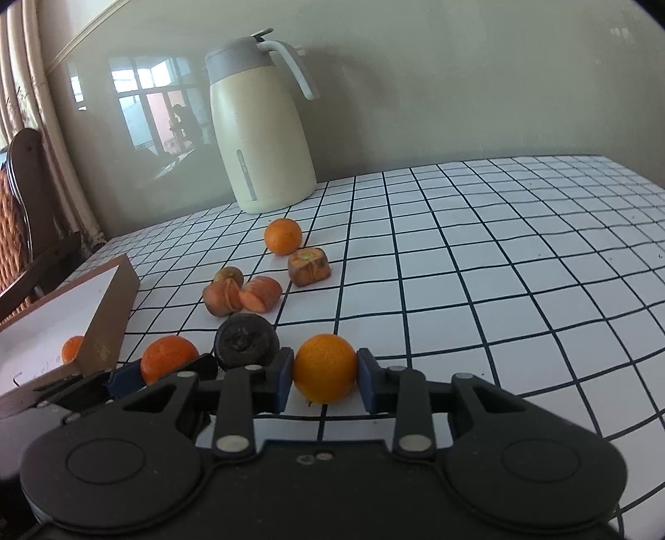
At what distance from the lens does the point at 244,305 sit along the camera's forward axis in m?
0.242

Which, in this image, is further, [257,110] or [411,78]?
[411,78]

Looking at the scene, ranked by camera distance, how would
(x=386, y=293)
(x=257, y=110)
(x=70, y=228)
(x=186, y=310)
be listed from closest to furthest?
(x=386, y=293) < (x=186, y=310) < (x=257, y=110) < (x=70, y=228)

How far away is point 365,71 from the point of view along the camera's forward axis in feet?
1.406

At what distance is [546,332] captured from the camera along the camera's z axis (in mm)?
153

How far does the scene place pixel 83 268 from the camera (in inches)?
20.11

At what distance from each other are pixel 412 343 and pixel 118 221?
77.1 cm

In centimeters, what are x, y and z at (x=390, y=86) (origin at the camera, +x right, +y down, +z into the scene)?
(10.8, -32.8, 43.7)

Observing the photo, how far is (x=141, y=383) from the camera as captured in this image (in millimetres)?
171

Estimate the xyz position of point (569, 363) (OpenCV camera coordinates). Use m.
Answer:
(0.136, 0.046, 0.129)

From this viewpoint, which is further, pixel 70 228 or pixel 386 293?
pixel 70 228

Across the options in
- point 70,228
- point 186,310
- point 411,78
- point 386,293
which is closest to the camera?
point 386,293

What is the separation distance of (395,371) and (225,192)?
57.4 cm

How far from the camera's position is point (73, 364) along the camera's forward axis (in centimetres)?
16.5

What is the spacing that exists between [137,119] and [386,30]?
0.523 meters

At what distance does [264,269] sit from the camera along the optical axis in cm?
30.5

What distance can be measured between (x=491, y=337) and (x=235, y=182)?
402 mm

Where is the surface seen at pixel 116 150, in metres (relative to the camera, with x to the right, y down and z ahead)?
(-0.485, -0.303, 0.548)

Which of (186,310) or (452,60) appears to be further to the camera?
(452,60)

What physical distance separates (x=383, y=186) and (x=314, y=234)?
0.498 ft

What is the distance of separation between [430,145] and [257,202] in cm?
31.1

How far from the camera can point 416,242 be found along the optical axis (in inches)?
10.98

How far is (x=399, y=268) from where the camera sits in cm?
25.0
